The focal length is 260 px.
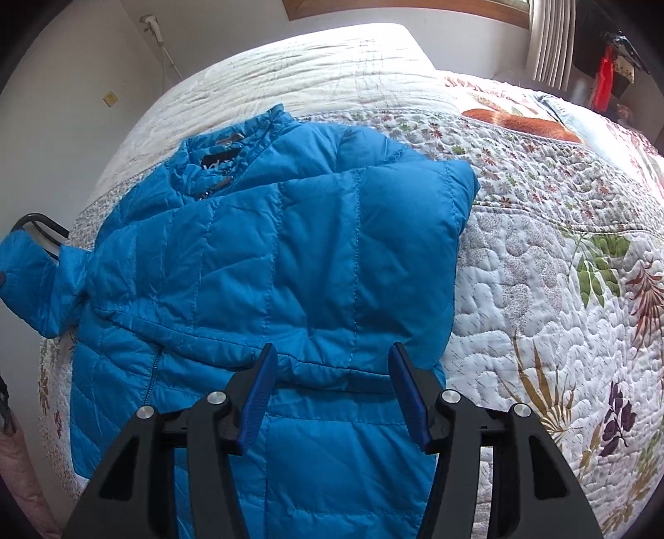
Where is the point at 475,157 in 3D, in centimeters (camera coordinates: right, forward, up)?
(14.2, 20.2, 12.4)

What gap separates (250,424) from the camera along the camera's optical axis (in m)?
0.07

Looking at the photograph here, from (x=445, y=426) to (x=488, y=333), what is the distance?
0.11 m

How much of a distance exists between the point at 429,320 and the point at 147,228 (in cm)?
29.9

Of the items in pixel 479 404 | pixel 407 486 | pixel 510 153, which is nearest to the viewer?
pixel 407 486

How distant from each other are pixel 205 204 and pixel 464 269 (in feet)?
0.76

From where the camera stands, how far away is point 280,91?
343mm

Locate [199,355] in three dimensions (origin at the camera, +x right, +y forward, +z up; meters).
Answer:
(-0.097, 0.163, -0.053)

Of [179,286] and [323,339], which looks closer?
[323,339]

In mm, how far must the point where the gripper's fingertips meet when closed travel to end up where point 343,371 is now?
18

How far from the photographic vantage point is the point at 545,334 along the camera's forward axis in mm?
136

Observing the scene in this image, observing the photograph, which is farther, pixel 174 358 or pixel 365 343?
pixel 174 358

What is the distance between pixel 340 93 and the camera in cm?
29.7

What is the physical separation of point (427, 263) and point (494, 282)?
0.07m

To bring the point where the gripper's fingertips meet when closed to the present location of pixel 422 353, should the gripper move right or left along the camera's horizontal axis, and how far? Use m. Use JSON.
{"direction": "right", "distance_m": 0.049}

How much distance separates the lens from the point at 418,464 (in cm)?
11.3

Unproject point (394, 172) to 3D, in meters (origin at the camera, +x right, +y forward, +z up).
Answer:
(0.044, 0.163, 0.077)

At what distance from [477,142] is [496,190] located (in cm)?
7.1

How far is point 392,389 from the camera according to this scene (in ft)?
0.44

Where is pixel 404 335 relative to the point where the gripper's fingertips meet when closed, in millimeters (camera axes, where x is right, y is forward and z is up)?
(39, 5, 8)

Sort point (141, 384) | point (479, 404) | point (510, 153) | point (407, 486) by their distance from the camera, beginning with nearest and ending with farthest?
1. point (407, 486)
2. point (479, 404)
3. point (141, 384)
4. point (510, 153)

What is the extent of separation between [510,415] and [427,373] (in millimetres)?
38

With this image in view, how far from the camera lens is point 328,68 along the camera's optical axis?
13.88 inches

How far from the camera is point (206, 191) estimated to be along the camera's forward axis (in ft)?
0.81

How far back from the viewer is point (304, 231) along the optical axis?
17.8 cm

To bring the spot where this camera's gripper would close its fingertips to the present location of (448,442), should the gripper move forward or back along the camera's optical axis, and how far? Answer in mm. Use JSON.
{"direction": "back", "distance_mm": 72}

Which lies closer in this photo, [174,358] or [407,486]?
[407,486]
